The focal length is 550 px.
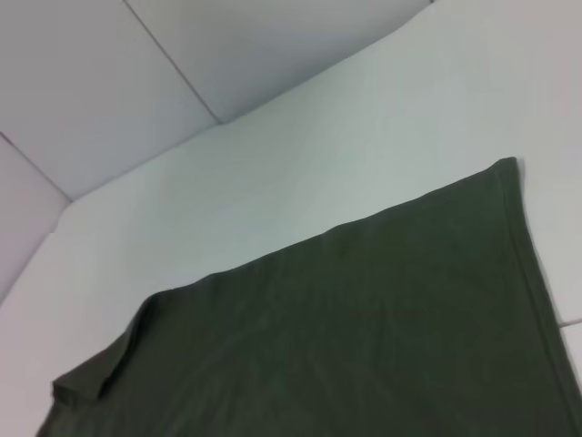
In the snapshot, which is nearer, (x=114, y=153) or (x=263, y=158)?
(x=263, y=158)

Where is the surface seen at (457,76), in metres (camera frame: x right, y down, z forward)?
(0.178, -0.160, 0.612)

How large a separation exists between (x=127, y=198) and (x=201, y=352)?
0.510 meters

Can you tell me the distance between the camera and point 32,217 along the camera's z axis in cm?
104.5

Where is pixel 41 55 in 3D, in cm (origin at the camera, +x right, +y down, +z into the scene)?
(-41.1, -26.6, 89.7)

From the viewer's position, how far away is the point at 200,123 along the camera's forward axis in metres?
0.956

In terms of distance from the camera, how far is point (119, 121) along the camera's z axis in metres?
0.972

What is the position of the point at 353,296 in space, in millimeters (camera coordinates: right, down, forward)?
(47, 62, 455)

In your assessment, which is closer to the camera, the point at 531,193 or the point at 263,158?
the point at 531,193

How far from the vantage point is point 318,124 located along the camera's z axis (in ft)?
2.395

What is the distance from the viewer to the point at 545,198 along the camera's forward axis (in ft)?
1.357

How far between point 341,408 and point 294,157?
1.269 feet

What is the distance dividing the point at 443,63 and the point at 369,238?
0.275 meters

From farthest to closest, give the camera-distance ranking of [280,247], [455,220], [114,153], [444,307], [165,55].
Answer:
1. [114,153]
2. [165,55]
3. [280,247]
4. [455,220]
5. [444,307]

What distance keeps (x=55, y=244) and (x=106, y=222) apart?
14.0cm

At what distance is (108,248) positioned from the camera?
0.839m

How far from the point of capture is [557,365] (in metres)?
0.317

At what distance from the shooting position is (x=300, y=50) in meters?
0.837

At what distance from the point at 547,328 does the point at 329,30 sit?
23.38 inches

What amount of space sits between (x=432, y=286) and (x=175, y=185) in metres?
0.557

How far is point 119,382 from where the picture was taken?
562 millimetres

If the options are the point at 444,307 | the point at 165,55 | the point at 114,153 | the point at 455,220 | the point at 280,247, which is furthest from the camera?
the point at 114,153

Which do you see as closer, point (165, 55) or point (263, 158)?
point (263, 158)
